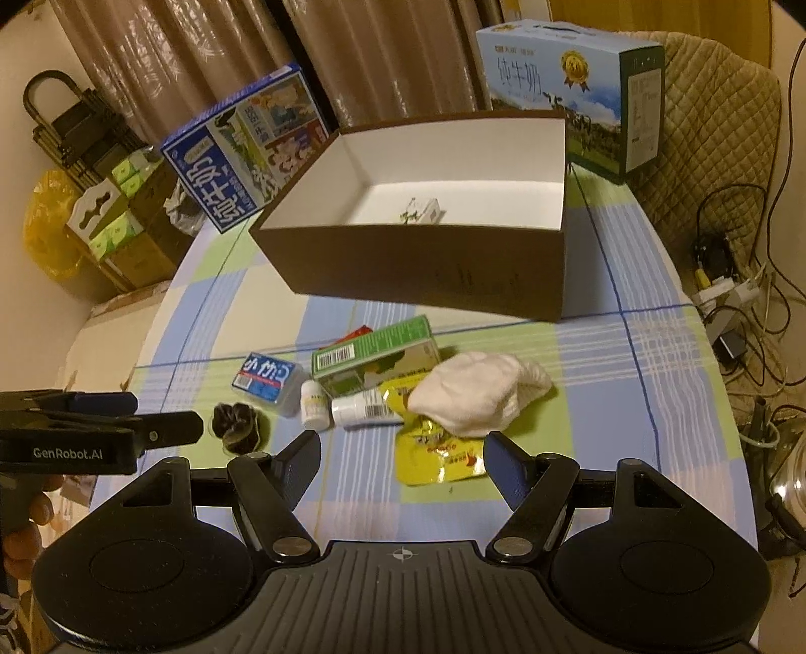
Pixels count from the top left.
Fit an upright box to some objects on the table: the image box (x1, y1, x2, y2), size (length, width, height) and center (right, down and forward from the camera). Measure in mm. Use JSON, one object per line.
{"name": "small white bottle", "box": [331, 388, 404, 428], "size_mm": [60, 29, 25], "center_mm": [-33, 77, 342]}

